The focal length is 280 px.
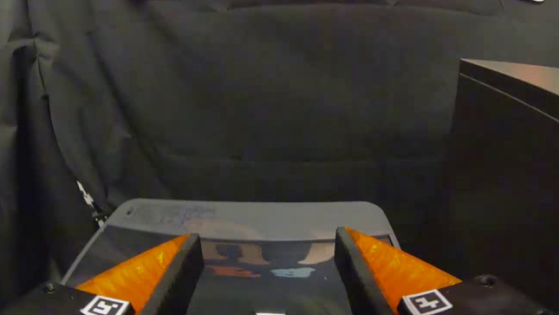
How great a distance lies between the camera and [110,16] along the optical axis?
0.50 metres

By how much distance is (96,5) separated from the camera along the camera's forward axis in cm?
48.0

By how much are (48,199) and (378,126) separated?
0.88 meters

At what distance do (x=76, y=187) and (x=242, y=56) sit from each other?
631 millimetres

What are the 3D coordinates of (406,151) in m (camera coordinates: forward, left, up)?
(0.620, -0.304, 0.007)

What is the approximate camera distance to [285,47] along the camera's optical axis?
51.6 centimetres

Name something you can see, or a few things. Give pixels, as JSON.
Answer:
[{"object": "washer", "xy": [227, 215]}]

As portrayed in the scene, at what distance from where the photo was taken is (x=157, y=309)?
3.14 inches

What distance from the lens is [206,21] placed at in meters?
0.50

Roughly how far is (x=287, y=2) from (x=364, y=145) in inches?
15.51

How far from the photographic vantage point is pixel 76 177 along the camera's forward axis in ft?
2.11

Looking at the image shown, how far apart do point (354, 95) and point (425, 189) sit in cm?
37.0

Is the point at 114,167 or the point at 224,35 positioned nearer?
the point at 224,35

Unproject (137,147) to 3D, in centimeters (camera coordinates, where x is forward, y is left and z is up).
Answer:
(71.6, 39.9, 2.2)

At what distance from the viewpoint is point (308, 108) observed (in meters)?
0.59

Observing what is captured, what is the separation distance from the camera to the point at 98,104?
2.045ft
